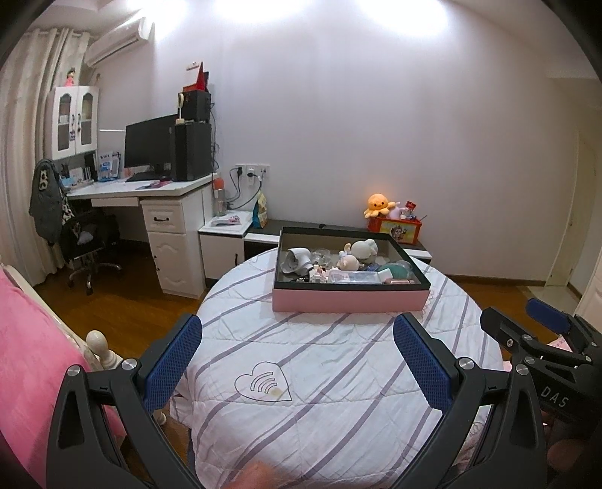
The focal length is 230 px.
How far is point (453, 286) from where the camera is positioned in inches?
17.67

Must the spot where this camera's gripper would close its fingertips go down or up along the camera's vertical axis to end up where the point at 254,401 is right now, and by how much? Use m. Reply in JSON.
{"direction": "down", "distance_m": 0.141}

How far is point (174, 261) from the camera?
4.203 feet

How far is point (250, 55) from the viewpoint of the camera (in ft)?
3.84

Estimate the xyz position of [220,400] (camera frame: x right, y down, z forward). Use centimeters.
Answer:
(-8.7, 17.7, 21.5)

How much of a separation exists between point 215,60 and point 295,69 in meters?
0.60

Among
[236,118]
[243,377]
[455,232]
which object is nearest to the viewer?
[243,377]

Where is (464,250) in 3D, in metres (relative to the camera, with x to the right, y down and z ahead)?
(1.453, 0.027, 1.611)

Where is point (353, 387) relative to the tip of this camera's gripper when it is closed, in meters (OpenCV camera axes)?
(0.071, 0.138, 0.113)

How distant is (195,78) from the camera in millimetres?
1047

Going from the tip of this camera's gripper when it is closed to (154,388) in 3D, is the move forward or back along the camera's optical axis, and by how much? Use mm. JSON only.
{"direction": "back", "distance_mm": 71}

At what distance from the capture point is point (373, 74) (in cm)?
116.3

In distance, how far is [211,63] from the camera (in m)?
1.20

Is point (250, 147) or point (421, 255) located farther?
point (250, 147)

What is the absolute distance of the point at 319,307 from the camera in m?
0.37

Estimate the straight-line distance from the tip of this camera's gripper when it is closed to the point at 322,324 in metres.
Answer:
0.24

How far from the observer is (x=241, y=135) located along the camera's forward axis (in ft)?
4.70

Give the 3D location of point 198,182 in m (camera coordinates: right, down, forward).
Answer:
(-0.581, -0.389, 1.268)

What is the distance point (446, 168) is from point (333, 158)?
85.8 cm

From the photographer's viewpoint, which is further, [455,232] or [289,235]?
[455,232]

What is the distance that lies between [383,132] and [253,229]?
1.08 m

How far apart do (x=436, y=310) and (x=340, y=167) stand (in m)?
1.28

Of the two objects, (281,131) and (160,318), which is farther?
(281,131)

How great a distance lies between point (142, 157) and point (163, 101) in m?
0.48

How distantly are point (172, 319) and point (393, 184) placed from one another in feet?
5.56

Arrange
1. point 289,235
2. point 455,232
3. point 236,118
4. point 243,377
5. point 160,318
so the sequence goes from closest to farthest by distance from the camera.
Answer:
point 243,377 < point 289,235 < point 160,318 < point 236,118 < point 455,232

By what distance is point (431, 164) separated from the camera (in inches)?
54.27
